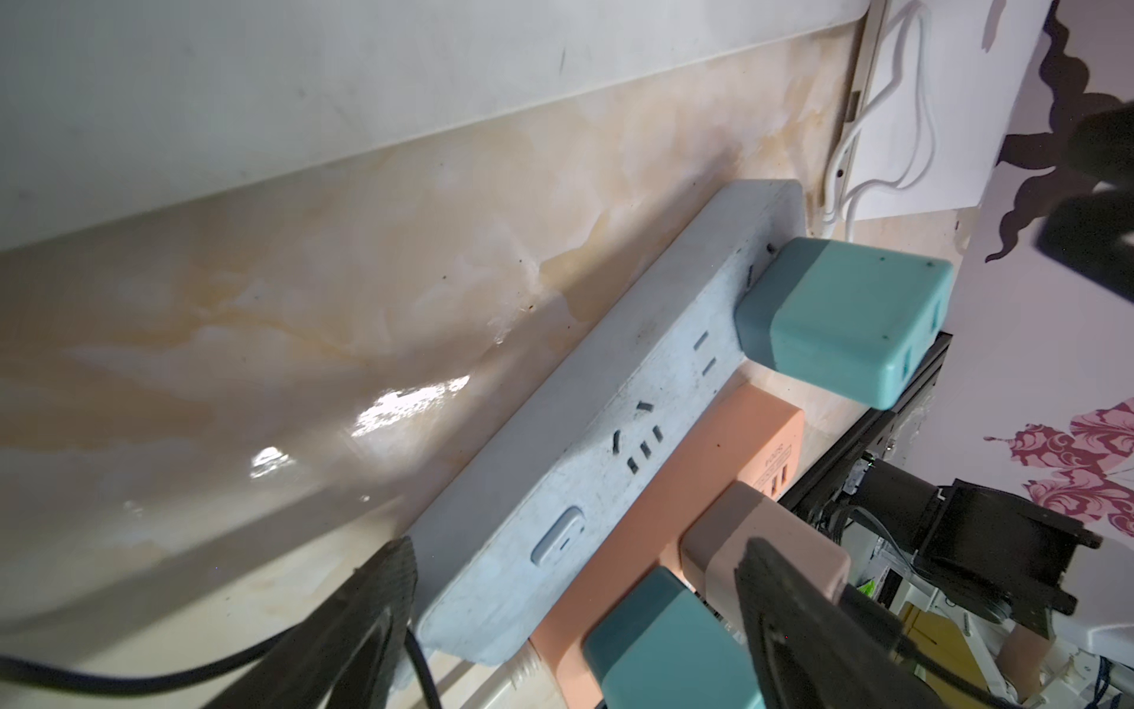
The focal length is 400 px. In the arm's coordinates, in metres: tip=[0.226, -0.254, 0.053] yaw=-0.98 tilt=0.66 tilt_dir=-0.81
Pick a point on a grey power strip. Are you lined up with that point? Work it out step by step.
Grey power strip: pixel (600, 442)
Going straight down, the gripper lands at: (536, 525)
Error right in the picture ~ 0.021 m
Error up in the picture ~ 0.016 m
Picture right, in the arm's axes = (cos(yaw), sin(yaw)) = (cos(-0.98), sin(-0.98)) = (0.557, -0.830)
Picture up, in the arm's axes = (-sin(yaw), cos(yaw)) = (0.830, 0.557)
Move = error right * picture right + error up * picture up = 0.021 * (0.557, -0.830) + 0.016 * (0.830, 0.557) = (0.025, -0.009) m
New position = tip + move = (0.226, -0.254) + (0.025, -0.009) = (0.251, -0.263) m
Length of the move = sqrt(0.025**2 + (-0.009)**2) = 0.027 m
Lined up (within 0.02 m)? 0.027 >= 0.02, so no
